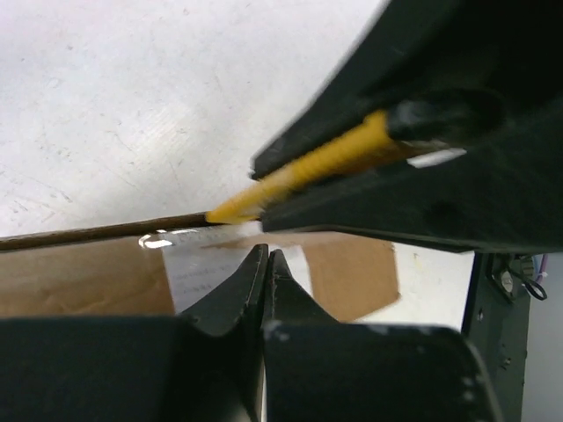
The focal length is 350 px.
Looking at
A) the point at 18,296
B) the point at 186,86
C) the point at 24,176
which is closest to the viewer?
the point at 18,296

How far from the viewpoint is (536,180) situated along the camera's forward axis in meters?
0.063

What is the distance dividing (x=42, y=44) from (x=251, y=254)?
195 mm

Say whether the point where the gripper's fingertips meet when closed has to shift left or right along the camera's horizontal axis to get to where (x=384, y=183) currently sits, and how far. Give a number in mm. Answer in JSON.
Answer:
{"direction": "right", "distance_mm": 32}

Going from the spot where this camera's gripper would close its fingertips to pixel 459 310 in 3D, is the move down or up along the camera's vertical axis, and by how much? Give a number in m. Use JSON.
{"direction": "down", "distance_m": 0.096}

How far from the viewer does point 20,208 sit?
18.3 cm

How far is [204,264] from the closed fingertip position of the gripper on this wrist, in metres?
0.027

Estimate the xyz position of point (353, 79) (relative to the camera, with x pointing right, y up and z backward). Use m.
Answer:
(0.020, 0.037, -0.095)

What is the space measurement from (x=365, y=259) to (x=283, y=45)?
9.30 inches

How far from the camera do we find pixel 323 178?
0.112 m

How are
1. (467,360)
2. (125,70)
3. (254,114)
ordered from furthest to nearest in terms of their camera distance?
(254,114), (125,70), (467,360)

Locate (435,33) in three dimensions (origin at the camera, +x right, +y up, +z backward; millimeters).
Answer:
(34, 40, -75)

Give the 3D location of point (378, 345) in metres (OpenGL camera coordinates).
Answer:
(0.009, -0.012, -0.032)

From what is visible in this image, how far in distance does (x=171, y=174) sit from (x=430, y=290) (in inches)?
11.86

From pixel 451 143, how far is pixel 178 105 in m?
0.212

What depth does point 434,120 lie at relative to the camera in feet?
0.271

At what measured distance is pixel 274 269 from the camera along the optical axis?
0.111m

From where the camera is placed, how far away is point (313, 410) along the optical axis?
2.8 cm

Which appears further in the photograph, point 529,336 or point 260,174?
point 529,336

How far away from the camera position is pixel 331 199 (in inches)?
4.16

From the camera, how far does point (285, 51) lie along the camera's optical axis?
33.1cm

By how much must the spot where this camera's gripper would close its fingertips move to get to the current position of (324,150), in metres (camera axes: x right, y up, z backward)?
(0.019, 0.037, 0.042)

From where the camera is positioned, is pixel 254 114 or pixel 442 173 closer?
pixel 442 173

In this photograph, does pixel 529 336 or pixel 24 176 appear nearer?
pixel 24 176

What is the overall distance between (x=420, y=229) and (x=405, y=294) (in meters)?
0.295

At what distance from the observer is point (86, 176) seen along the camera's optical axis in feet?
0.675
